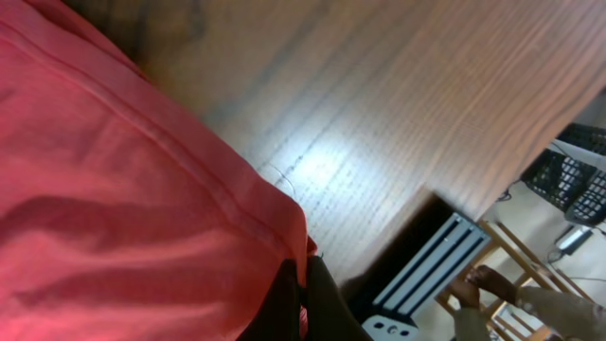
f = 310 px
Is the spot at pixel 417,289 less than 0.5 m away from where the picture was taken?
yes
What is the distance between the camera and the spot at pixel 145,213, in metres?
0.163 m from the camera.
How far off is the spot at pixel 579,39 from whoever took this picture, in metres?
It's about 0.213 m away.
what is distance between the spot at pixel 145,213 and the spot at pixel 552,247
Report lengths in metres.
About 2.333 m, straight-line.
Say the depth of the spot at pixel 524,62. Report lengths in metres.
It's about 0.209 m away.
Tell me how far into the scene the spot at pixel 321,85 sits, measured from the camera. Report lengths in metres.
Maybe 0.177 m.
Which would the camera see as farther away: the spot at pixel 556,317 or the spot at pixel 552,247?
The spot at pixel 552,247 is further.
